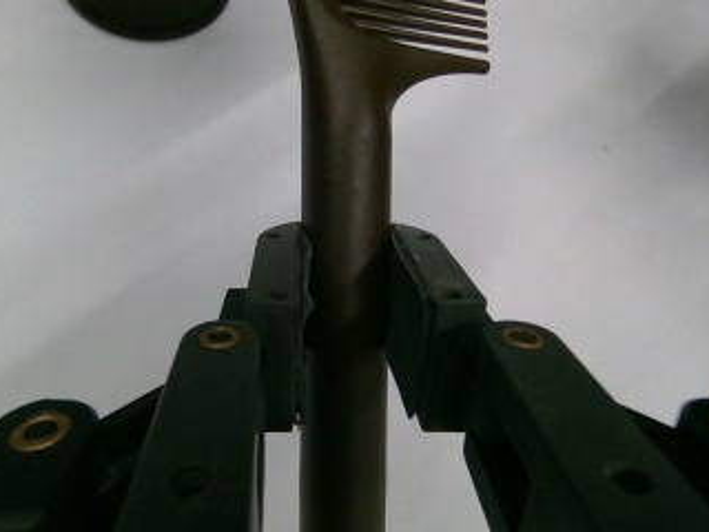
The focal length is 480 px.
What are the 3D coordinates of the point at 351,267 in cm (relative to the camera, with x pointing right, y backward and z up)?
(-0.1, -8.7, 0.0)

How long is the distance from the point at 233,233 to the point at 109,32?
0.12m

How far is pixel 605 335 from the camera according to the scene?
9.57 inches

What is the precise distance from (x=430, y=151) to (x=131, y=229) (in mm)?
147

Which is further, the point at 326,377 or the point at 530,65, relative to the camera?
the point at 530,65

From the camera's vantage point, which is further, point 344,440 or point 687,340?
point 687,340

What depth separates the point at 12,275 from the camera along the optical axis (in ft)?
0.57

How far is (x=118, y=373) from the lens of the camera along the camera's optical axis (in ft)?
0.58

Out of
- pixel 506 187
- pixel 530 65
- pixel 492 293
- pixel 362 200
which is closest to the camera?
pixel 362 200

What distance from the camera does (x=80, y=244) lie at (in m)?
0.19

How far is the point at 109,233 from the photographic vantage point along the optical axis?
190mm

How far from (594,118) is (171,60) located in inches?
9.13

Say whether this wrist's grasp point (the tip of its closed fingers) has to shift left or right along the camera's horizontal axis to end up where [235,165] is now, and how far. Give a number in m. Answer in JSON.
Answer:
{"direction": "left", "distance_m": 0.054}

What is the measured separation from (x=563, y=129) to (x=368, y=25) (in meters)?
0.22

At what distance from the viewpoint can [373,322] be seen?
89mm

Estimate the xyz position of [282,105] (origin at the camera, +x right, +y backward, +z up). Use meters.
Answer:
(-0.035, -0.230, 0.078)

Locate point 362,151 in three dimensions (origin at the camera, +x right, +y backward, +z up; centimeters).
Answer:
(0.1, -8.6, 2.0)

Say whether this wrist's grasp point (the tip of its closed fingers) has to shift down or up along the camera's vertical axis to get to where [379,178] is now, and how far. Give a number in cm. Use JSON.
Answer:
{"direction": "up", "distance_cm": 1.8}

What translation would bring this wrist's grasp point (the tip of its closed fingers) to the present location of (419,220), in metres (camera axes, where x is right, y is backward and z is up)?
(0.030, -0.121, 0.024)

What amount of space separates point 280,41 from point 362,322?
7.89 inches

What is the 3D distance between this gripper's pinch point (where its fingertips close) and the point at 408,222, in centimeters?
12.3

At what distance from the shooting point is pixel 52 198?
188mm

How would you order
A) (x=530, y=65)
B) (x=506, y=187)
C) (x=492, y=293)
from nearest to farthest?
(x=492, y=293)
(x=506, y=187)
(x=530, y=65)

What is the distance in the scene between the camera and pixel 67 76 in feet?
0.67

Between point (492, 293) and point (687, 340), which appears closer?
point (492, 293)

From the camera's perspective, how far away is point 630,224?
10.55 inches

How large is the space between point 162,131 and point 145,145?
0.033ft
